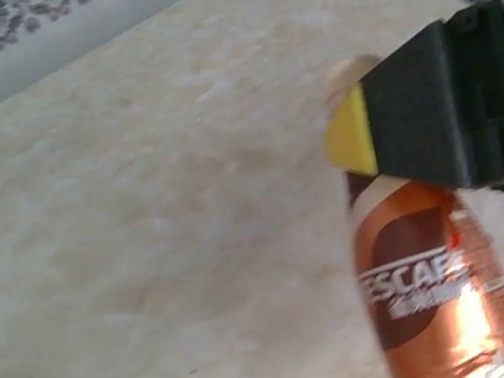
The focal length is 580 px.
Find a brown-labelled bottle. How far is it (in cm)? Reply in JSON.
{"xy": [429, 274], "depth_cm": 22.2}
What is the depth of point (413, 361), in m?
0.22
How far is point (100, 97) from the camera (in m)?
0.54
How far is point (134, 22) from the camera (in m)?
0.62
